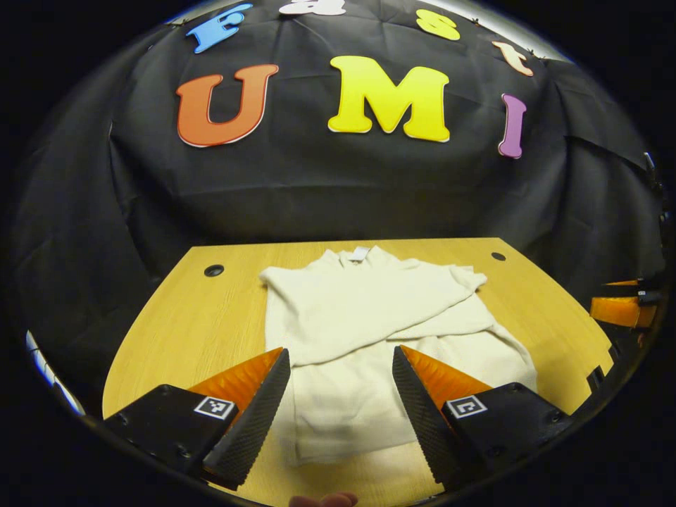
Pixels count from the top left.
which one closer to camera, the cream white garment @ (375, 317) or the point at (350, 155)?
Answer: the cream white garment @ (375, 317)
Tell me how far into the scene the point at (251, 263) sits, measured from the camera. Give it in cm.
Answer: 52.6 centimeters
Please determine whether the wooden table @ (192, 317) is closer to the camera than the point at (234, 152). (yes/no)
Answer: yes
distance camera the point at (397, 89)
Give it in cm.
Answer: 42.7 centimeters
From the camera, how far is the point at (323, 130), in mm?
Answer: 491 millimeters
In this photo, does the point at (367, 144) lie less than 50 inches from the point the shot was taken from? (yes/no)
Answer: yes
